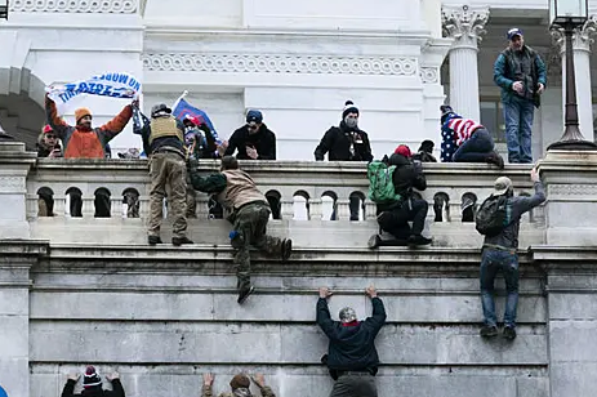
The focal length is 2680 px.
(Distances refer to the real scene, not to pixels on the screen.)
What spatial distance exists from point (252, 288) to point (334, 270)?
44.0 inches

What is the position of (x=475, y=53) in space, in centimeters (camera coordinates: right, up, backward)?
(456, 375, -6928)

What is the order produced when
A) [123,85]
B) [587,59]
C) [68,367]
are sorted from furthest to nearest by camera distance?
[587,59], [123,85], [68,367]

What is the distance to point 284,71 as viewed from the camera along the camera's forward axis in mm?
47284

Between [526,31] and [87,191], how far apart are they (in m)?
37.3

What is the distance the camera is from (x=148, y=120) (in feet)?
131

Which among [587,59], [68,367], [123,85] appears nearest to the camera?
[68,367]

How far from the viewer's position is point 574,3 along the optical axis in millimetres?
35507

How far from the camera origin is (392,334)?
34803 millimetres

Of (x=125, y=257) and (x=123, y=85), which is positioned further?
(x=123, y=85)

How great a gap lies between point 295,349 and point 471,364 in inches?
90.4

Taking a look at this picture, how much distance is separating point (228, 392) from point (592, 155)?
5.87 m

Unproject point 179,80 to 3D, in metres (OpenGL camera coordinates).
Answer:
(-2.09, 2.08, -47.30)

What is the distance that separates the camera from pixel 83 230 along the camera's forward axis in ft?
115

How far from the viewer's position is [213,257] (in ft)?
114

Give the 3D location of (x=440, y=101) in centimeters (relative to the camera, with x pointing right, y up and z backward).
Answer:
(257, 177, -4861)

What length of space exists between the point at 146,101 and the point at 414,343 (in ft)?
45.2

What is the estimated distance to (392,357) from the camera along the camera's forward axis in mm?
34674

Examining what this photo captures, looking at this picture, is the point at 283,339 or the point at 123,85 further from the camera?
the point at 123,85

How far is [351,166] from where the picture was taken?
35453mm

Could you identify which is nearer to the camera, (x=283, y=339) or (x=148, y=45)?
(x=283, y=339)

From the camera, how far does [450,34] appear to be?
6878cm

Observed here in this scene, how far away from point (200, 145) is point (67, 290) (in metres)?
3.52
